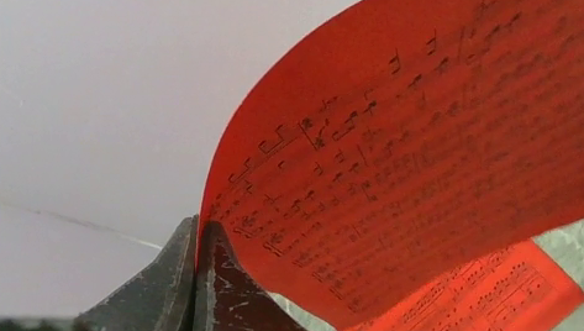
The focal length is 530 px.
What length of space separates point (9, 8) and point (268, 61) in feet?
0.963

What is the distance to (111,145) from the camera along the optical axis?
0.641 m

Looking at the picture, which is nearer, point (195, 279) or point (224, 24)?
point (195, 279)

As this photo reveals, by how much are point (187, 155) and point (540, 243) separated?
0.418 metres

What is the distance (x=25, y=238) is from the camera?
60.9 centimetres

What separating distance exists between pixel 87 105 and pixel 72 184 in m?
0.121

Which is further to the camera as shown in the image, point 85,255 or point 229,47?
point 85,255

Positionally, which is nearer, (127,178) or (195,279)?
(195,279)

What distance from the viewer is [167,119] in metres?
0.647

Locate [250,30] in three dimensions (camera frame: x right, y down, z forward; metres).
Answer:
(-0.050, -0.155, 0.613)

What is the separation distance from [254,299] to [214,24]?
539 millimetres

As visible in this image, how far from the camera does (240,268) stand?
10.5 cm

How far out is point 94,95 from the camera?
1.933ft

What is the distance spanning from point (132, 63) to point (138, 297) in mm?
537

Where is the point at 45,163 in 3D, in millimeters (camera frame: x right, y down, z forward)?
(-302, -2, 619)

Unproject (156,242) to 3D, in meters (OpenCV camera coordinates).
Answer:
(-0.204, 0.115, 0.780)

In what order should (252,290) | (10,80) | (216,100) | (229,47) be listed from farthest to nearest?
(216,100)
(229,47)
(10,80)
(252,290)

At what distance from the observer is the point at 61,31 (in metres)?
0.527

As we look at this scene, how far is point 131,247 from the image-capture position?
28.93 inches

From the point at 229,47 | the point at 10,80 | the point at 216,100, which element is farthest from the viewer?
the point at 216,100

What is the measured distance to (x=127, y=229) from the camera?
742 mm

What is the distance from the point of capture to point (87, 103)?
59.0 cm

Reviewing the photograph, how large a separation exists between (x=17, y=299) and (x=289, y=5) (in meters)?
0.442
